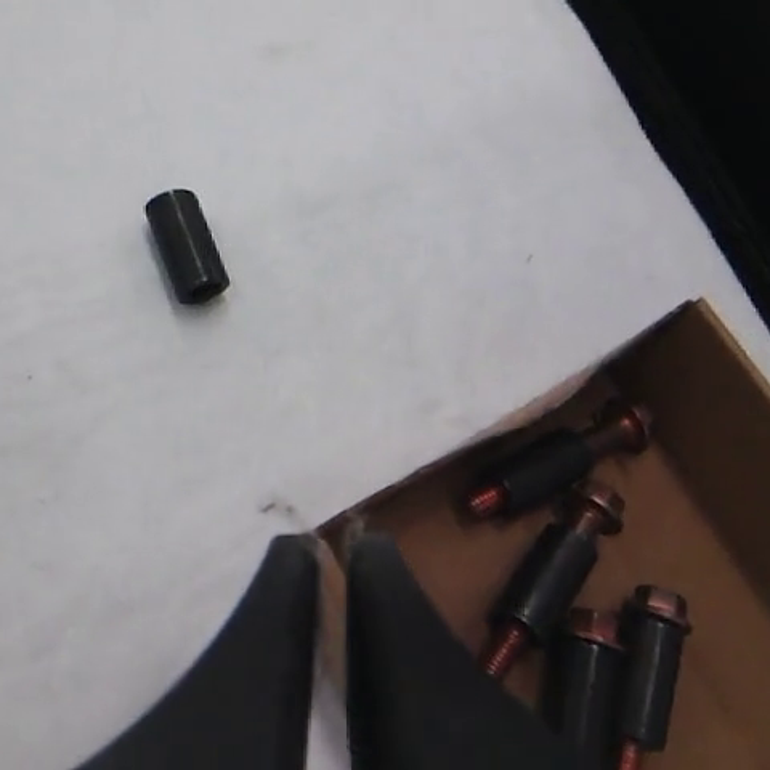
1. Depth of the sleeve at x=188, y=244 from the viewer? Tell me briefly.
It's 223 millimeters away.
2. Planning a pinch grasp on the sleeve at x=188, y=244: how wide is it? Tell me briefly.
Something like 17 millimeters.
3. Looking at this photo, what's the depth of the box at x=754, y=417? Tell me briefly.
Close to 227 millimeters.
4. What does the sleeve at x=188, y=244 measure lengthwise? Tell me briefly.
34 millimeters end to end.
